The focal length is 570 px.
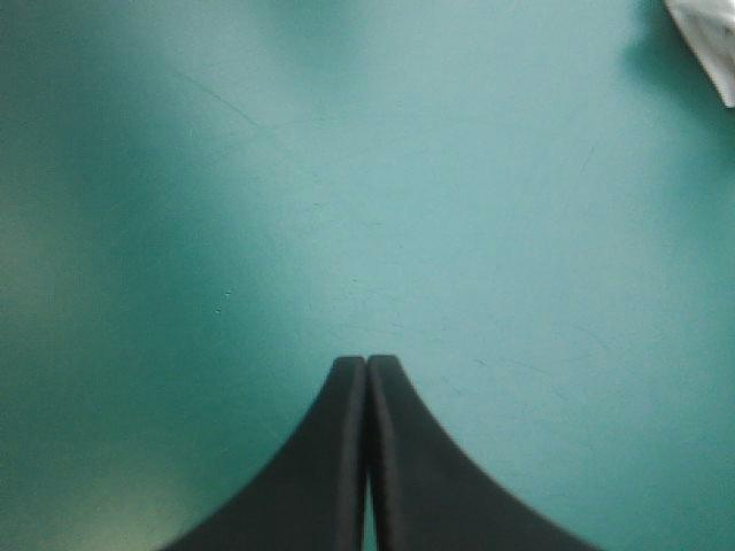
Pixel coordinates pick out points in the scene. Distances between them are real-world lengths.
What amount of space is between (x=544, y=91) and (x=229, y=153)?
25.1 centimetres

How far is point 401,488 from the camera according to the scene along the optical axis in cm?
7.1

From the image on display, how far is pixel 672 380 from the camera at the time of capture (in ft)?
1.251

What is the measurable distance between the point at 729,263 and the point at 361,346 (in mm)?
268

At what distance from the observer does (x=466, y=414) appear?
37.2 centimetres

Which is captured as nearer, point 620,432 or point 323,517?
point 323,517

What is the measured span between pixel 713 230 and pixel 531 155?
5.48 inches

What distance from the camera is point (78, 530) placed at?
1.144 feet

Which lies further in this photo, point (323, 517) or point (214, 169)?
point (214, 169)

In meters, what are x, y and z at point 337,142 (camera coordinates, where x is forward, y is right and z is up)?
(0.434, -0.020, 0.080)

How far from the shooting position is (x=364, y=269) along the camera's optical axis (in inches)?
15.85

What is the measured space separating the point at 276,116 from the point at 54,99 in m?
0.171

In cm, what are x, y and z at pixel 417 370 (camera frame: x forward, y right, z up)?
(38.1, 3.7, -8.3)

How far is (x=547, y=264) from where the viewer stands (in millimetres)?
405

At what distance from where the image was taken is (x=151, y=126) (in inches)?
17.20

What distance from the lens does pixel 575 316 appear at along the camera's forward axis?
0.394 m
